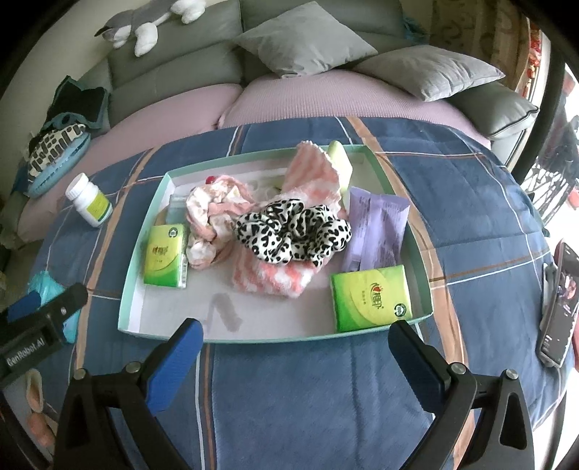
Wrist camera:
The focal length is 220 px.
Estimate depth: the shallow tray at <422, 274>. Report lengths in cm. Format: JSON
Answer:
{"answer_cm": 17.1}
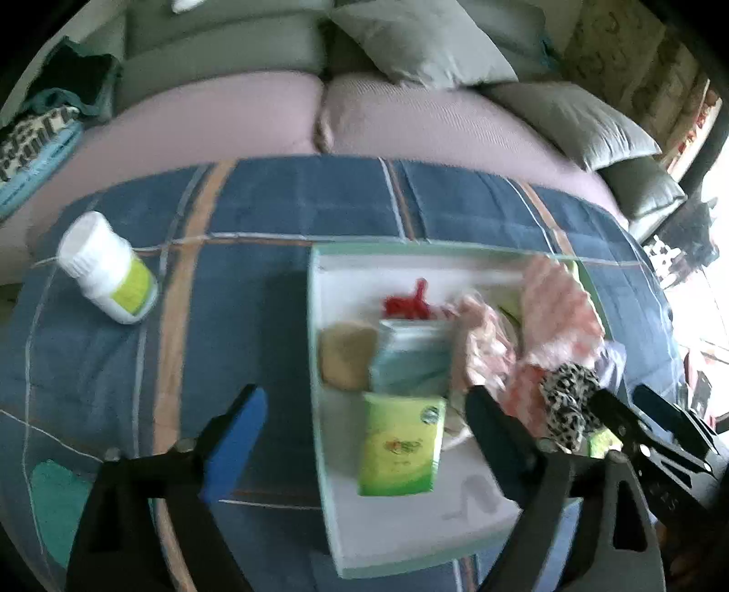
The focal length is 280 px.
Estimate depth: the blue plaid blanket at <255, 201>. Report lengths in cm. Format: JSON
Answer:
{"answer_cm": 25.3}
